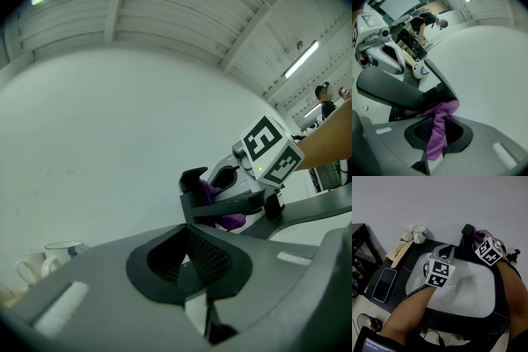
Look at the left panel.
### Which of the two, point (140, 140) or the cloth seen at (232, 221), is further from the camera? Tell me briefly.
Point (140, 140) is more distant.

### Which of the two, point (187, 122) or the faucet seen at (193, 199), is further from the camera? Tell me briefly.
Point (187, 122) is more distant.

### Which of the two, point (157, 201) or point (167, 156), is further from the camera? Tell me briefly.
Point (167, 156) is more distant.

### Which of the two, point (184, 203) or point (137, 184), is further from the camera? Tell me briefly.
Point (137, 184) is more distant.

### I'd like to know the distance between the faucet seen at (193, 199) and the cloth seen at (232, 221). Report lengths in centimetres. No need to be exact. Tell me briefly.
About 10 cm apart.

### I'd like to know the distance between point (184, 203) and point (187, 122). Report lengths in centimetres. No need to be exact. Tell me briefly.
Roughly 30 cm in a straight line.

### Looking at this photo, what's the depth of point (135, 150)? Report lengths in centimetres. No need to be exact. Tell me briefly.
Depth: 26 cm.

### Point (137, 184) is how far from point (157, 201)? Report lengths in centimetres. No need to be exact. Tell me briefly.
Just about 6 cm.

